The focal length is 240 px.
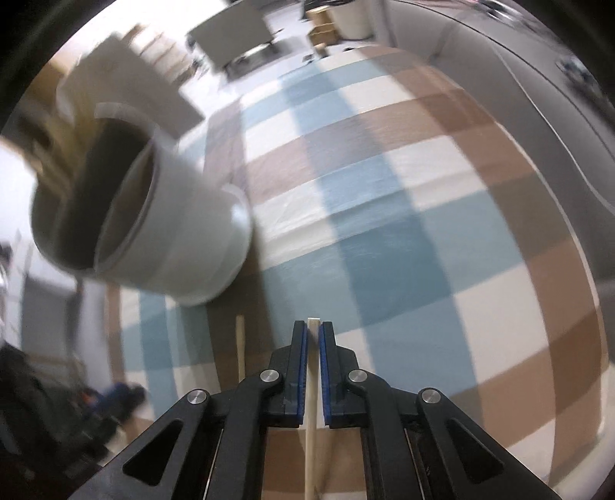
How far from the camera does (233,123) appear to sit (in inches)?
11.22

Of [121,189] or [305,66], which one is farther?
[305,66]

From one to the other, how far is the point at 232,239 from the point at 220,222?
0.019 metres

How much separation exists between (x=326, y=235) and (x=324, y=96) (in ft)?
0.635

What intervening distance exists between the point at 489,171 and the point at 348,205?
13.3cm

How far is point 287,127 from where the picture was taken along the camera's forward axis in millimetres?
240

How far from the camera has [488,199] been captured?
147 millimetres

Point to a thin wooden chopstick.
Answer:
[310,442]

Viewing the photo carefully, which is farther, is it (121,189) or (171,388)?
(171,388)

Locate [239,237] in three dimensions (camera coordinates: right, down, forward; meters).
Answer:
(-0.065, -0.026, 0.199)

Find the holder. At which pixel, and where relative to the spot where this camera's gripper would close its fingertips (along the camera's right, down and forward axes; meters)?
(173,231), offset (-0.099, -0.062, 0.013)

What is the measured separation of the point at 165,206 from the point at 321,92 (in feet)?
0.790

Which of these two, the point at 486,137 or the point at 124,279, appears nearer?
the point at 124,279

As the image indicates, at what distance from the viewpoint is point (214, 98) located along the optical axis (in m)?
1.082

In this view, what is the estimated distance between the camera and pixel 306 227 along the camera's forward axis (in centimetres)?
19.4

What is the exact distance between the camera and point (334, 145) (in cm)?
21.0

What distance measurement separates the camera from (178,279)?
0.163 metres

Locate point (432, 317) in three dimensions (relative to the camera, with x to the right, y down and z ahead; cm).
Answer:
(8.1, 3.4, 14.4)

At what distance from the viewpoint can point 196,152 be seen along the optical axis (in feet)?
0.974

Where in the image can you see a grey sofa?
[538, 96]
